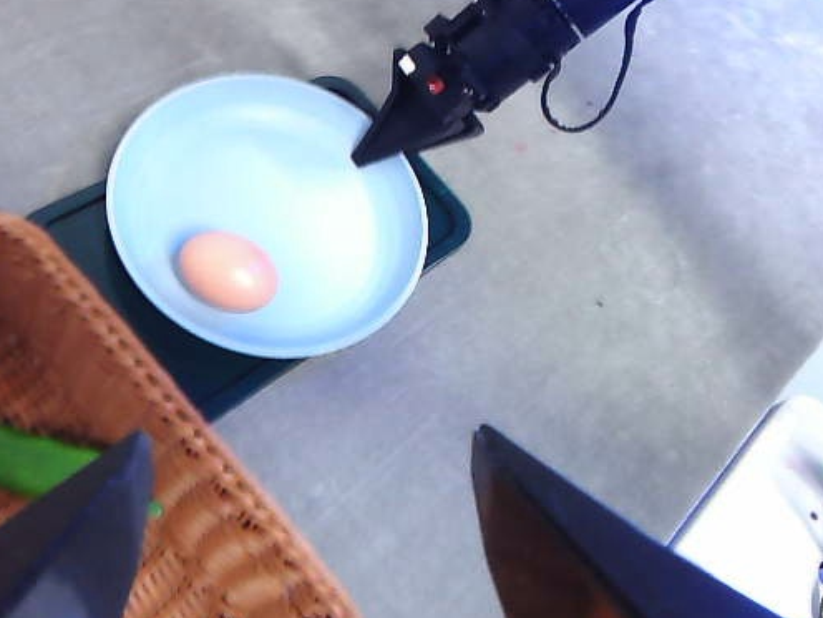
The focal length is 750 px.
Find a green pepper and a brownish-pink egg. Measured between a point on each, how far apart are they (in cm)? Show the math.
Green pepper: pixel (12, 459), depth ≈ 35.6 cm
Brownish-pink egg: pixel (226, 271), depth ≈ 43.9 cm
Offset in the image plane ≈ 12.5 cm
Depth offset = 43.9 - 35.6 = 8.3 cm
Distance = √(offset in the image plane² + depth offset²) = √(12.5² + 8.3²) = 15.0 cm
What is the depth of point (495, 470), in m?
0.110
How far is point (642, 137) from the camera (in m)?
0.633
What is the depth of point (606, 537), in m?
0.089
